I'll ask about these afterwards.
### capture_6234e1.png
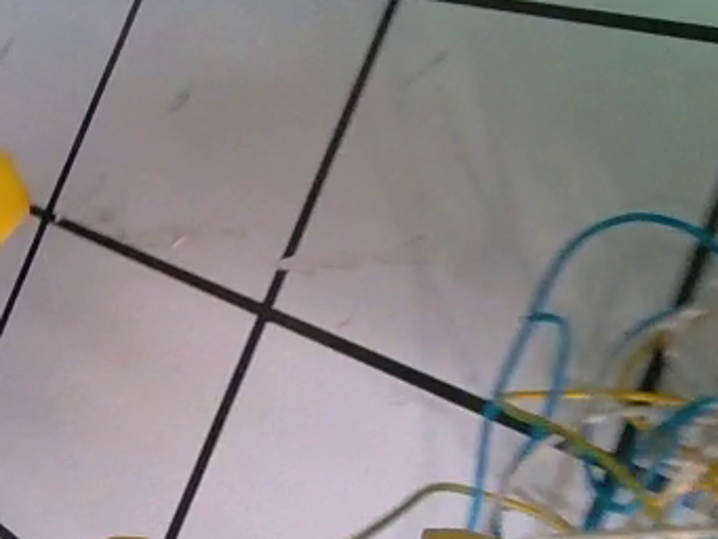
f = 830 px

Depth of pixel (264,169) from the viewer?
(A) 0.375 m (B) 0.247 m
(B)

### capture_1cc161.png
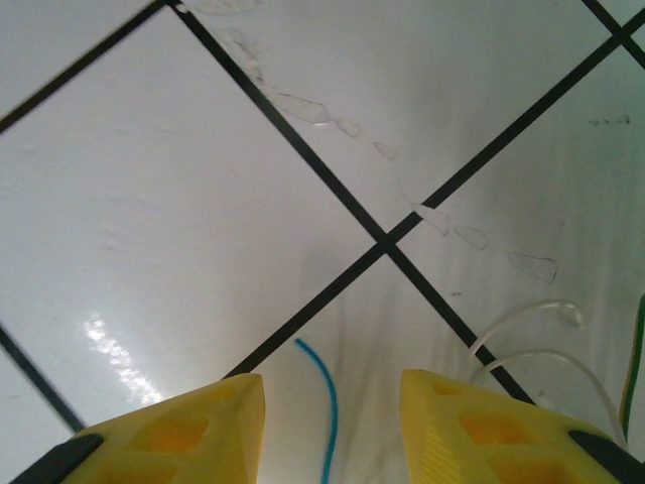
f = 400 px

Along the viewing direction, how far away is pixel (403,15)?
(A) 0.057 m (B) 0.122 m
(B)

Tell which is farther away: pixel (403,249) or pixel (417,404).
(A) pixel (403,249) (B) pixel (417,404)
(A)

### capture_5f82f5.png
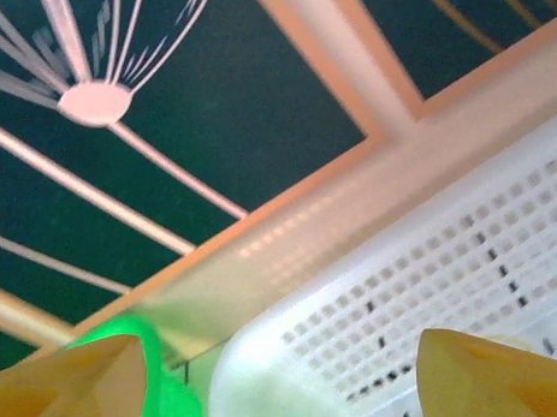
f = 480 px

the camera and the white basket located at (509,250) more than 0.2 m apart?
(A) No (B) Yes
(B)

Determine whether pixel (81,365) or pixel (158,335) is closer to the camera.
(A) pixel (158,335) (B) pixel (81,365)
(B)

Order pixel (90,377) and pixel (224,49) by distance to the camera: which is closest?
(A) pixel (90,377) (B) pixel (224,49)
(A)

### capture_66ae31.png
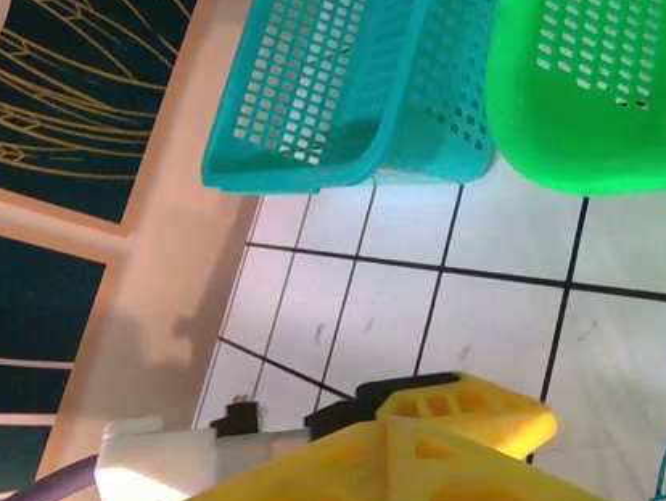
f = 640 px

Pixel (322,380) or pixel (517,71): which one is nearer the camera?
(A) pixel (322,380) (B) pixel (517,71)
(B)

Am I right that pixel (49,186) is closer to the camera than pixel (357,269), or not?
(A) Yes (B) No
(B)

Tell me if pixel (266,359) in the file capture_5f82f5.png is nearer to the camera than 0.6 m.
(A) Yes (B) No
(A)

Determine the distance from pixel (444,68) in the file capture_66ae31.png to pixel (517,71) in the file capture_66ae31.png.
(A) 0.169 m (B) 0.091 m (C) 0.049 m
(B)

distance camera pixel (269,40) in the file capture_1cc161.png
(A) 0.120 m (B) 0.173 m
(A)

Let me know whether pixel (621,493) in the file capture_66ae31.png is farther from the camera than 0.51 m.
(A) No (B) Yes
(A)

